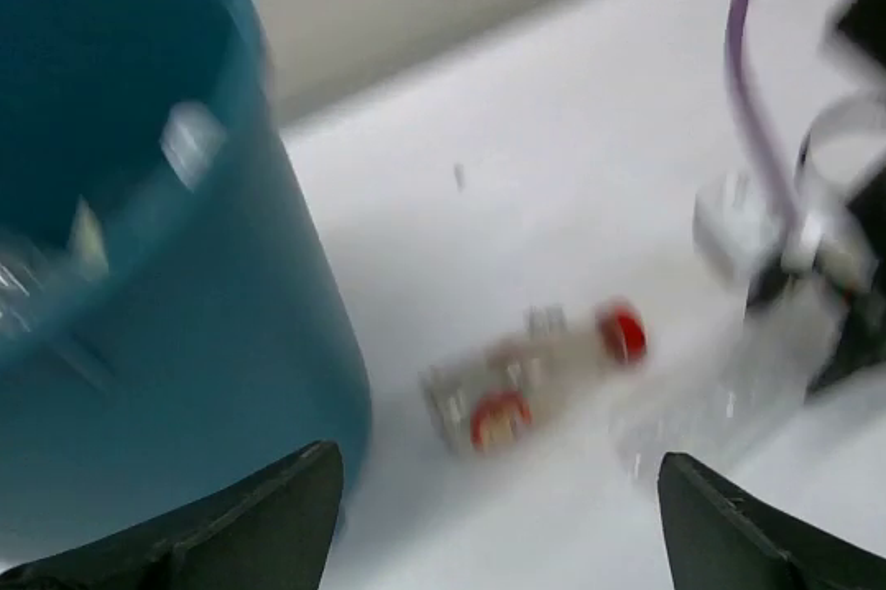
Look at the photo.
To come in line with the gripper, the red cap at (618,322) has to travel across the image to the left.
The side of the image the red cap at (618,322) must move toward to reach the teal-blue bin at (158,380) is the left.
Pushing the teal-blue bin at (158,380) to the red cap at (618,322) moves it, in depth from the camera, farther
